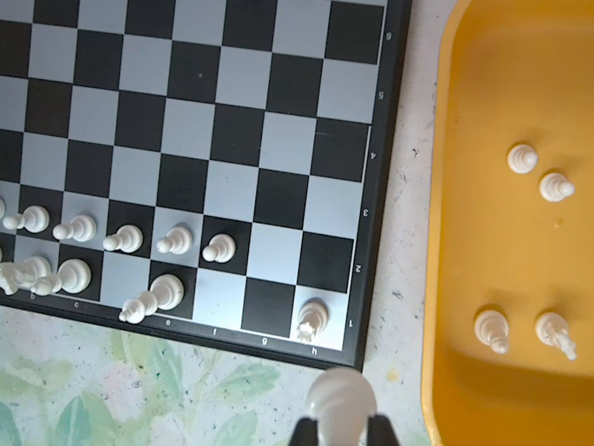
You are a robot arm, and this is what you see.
the square at (280, 208) width across:
3.1 centimeters
camera-to-square at (280, 208) distance:
25.9 centimeters
line length the board at (170, 102) to the square at (280, 208):
9.2 centimeters
